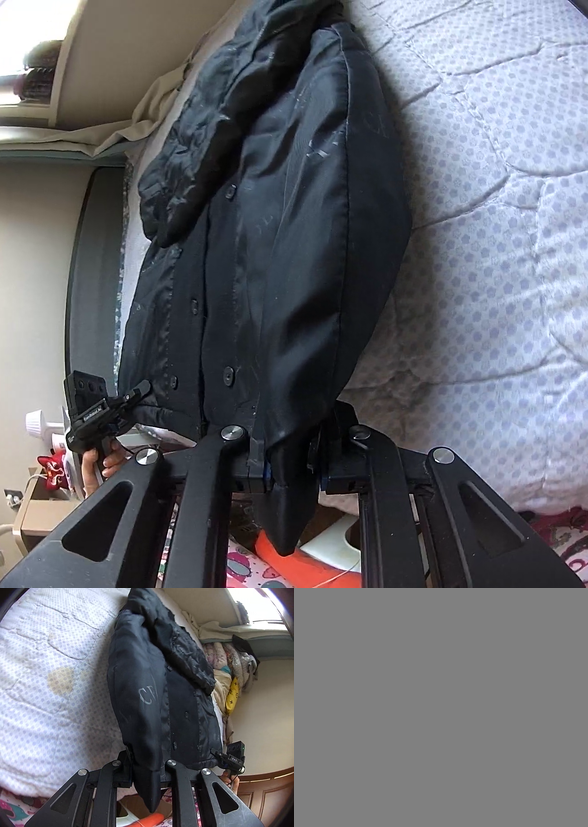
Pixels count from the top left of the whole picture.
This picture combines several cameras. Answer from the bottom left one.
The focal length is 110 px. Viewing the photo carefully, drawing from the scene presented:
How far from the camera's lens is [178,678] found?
0.853 ft

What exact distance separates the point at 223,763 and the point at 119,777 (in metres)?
0.382

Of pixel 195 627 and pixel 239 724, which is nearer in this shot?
pixel 195 627

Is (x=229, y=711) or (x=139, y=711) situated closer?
(x=139, y=711)

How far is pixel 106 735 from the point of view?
12.2 cm

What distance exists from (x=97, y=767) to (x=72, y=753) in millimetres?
31

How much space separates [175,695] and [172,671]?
57 millimetres

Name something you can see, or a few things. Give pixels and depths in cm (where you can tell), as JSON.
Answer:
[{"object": "yellow pillow", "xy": [232, 696], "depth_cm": 72.5}, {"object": "wooden door", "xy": [266, 793]}, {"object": "white quilted bedspread", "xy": [45, 680]}, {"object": "large black coat", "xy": [156, 683]}]

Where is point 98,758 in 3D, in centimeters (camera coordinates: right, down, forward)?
(-4.8, 5.0, 10.9)

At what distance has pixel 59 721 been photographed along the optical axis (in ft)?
0.271

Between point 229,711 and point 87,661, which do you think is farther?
point 229,711

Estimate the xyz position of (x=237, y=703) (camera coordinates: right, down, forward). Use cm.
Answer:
(97.5, -9.4, 87.1)

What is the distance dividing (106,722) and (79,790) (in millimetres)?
85

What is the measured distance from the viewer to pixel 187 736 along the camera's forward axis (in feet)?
0.827

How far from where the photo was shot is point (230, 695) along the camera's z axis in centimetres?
73.7

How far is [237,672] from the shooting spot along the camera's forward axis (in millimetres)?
660

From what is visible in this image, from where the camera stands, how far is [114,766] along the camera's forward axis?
0.074 metres

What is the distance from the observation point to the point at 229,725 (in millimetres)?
695
